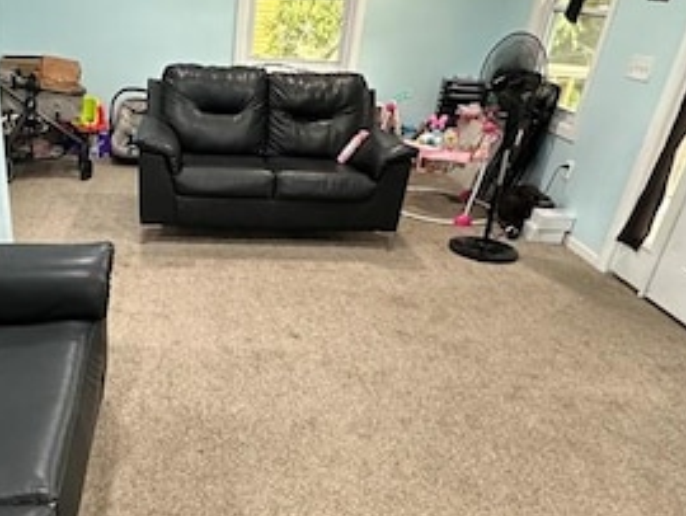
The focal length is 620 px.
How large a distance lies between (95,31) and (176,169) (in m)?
2.32

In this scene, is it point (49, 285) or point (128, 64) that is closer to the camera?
point (49, 285)

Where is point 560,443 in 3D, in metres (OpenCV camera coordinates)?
(0.69, 0.65, 2.28)

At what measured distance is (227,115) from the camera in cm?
387

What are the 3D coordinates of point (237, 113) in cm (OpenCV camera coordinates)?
(-69, -86, 388)

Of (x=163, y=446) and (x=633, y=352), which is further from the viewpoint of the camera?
(x=633, y=352)

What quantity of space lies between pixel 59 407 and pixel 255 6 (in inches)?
178

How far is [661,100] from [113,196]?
3093mm

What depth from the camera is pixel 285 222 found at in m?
3.56

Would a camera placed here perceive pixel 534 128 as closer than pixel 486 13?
Yes

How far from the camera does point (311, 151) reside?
396cm

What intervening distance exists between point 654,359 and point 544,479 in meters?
1.14

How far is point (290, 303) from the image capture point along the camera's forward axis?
9.69 feet

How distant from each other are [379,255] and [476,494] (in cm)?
190

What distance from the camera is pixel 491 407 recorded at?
2416mm

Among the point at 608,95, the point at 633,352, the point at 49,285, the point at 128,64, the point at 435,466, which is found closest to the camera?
the point at 49,285

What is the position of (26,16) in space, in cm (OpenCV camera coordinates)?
(-251, -188, 472)

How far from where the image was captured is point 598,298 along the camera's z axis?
11.7 ft

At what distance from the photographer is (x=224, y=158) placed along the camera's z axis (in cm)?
371

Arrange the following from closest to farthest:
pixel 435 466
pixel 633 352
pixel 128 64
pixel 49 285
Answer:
pixel 49 285 < pixel 435 466 < pixel 633 352 < pixel 128 64

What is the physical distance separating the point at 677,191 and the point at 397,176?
130cm

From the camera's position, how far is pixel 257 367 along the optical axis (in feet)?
7.84

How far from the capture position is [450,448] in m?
2.15
